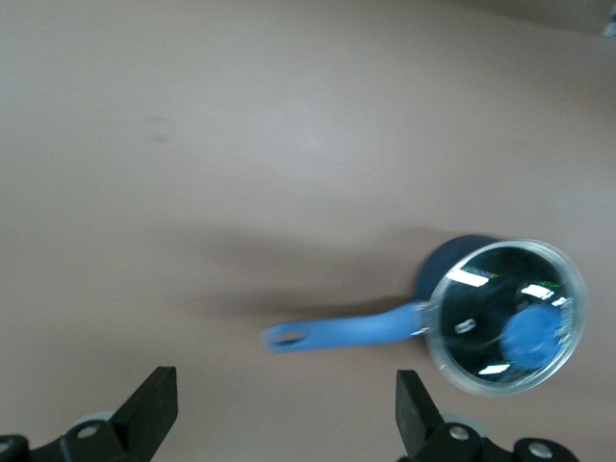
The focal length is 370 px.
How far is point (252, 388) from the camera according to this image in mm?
479

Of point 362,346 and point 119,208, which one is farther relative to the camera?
point 362,346

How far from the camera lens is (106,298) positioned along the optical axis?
1.488 feet

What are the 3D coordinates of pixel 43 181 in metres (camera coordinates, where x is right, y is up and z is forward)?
(-0.311, 0.063, 0.430)

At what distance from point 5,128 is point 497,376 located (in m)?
0.612

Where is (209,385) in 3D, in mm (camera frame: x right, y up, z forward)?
(-130, -192, 475)

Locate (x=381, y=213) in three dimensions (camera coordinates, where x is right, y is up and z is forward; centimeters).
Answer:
(8.7, 2.7, 45.8)

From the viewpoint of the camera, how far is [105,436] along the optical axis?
0.334 feet

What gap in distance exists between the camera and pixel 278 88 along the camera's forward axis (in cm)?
43.2

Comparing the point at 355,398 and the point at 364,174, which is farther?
the point at 355,398

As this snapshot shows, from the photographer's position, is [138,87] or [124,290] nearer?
[138,87]

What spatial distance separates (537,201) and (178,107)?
45.3 cm

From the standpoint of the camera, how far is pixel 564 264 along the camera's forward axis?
1.289 ft

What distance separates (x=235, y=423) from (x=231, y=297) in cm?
16.9

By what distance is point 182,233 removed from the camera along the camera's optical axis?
448mm

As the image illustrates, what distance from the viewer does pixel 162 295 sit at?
17.99 inches

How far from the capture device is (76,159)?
430 millimetres

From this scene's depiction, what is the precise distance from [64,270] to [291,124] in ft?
1.066

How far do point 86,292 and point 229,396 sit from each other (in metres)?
0.220

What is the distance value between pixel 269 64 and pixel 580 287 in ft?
1.591

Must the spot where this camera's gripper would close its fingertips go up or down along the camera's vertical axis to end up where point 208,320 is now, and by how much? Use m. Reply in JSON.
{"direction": "down", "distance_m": 0.044}

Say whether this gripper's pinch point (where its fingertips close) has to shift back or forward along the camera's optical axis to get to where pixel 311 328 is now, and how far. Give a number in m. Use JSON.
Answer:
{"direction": "forward", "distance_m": 0.232}

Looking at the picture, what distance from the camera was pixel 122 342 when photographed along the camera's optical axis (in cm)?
46.2

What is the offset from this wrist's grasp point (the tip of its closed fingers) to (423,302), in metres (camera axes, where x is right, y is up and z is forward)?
(0.134, -0.012, 0.246)

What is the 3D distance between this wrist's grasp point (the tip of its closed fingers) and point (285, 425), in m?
0.376
